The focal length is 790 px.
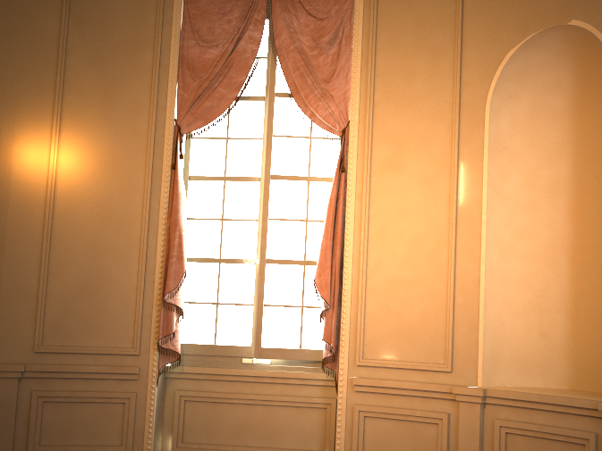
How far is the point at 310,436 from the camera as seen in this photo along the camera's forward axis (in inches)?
225

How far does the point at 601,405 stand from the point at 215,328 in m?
2.89

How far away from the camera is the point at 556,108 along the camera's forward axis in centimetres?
516

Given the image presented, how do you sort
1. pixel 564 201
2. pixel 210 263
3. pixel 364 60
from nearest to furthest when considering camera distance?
1. pixel 564 201
2. pixel 364 60
3. pixel 210 263

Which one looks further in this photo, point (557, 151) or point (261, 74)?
point (261, 74)

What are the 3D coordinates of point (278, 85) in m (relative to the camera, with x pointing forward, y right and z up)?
(5.97, -0.16, 1.05)

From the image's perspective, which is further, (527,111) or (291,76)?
(291,76)

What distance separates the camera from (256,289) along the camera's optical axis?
19.4 feet

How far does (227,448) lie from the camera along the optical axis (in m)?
5.81

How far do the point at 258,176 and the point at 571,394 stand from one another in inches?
109

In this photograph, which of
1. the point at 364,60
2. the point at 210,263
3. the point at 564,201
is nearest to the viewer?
the point at 564,201

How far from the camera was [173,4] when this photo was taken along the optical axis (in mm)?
6039

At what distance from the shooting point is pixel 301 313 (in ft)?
18.9

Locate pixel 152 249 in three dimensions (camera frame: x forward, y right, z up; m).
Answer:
(5.84, -1.06, -0.17)

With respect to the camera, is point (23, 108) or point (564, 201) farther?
point (23, 108)

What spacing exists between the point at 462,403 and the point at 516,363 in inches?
17.9

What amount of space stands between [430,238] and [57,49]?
300cm

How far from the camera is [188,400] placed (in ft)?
19.5

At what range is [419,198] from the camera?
5.32 metres

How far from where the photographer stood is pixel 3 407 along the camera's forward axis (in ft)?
18.2

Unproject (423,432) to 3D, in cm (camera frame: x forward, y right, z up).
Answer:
(510, 80, -135)

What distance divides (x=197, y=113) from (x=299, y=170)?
2.77ft

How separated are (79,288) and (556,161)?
135 inches
